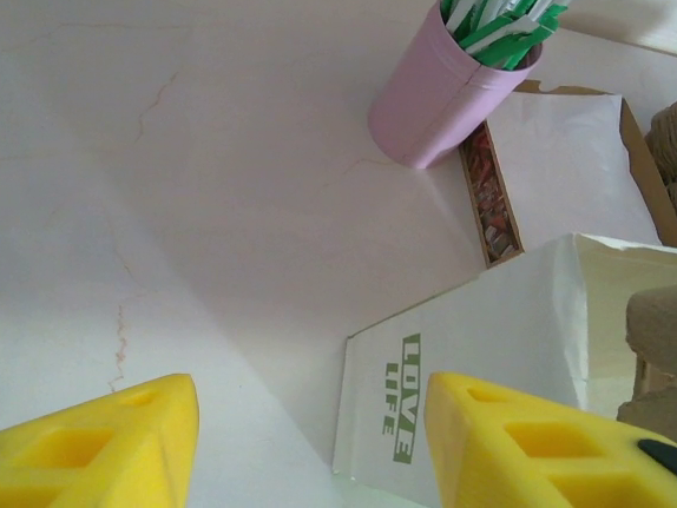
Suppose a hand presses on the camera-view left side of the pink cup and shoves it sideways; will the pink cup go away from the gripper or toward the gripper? Away from the gripper
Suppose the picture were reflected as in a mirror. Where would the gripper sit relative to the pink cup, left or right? Right
